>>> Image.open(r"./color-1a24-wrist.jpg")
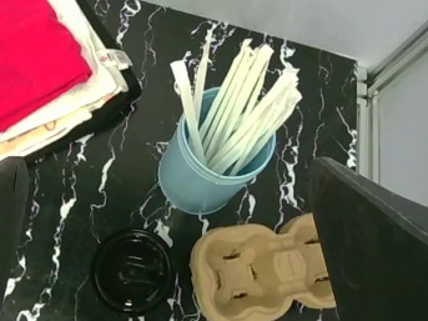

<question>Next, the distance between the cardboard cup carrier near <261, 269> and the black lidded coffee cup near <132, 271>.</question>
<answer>Somewhere around 15.5 cm.</answer>
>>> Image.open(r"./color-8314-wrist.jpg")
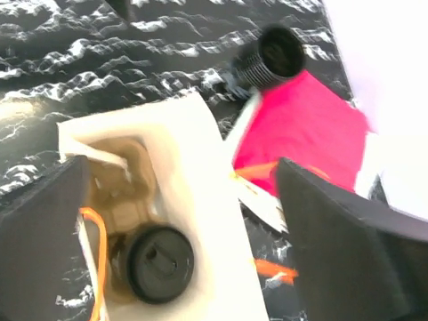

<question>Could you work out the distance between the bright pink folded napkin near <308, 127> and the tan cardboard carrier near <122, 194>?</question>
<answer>It's about 32.6 cm.</answer>
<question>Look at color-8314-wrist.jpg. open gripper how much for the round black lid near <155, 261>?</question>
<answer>Just about 7.8 cm.</answer>
